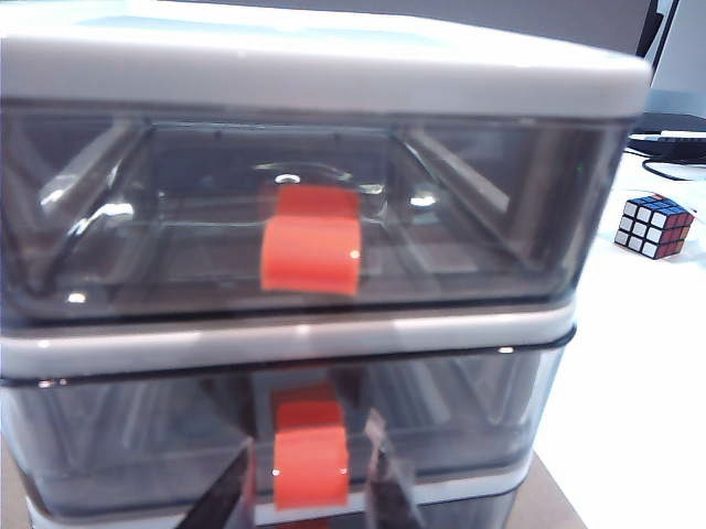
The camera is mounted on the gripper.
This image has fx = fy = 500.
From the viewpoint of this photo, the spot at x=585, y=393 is 39.6cm away.
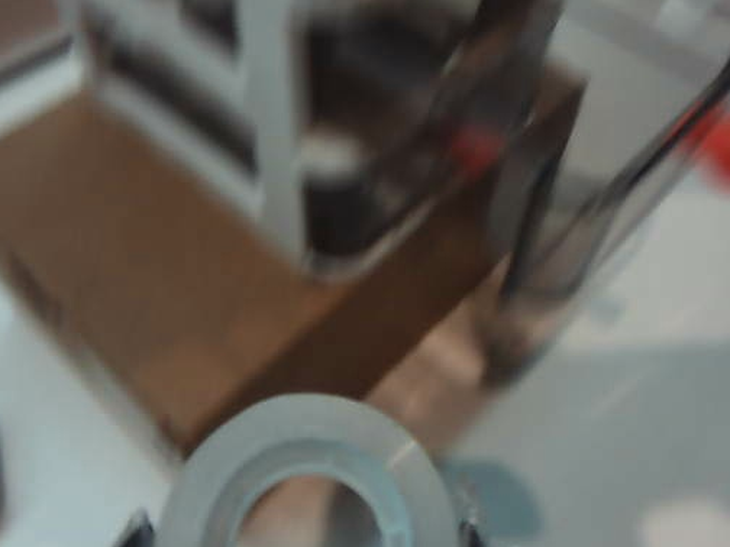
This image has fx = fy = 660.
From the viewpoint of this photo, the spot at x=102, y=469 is 29.7cm away.
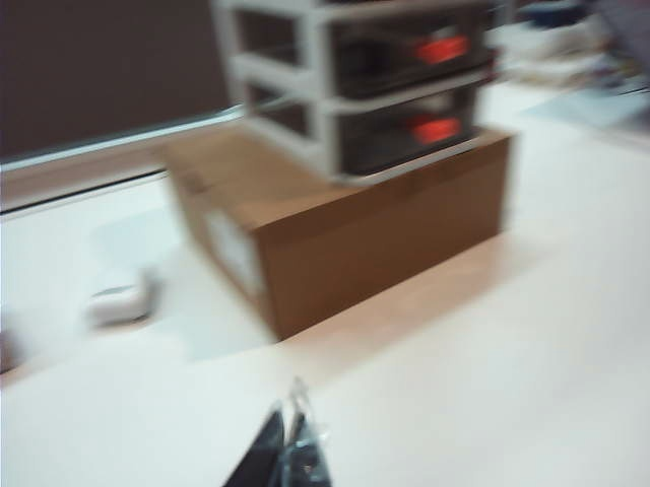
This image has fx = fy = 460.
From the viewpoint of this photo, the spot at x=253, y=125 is 37.8cm away.
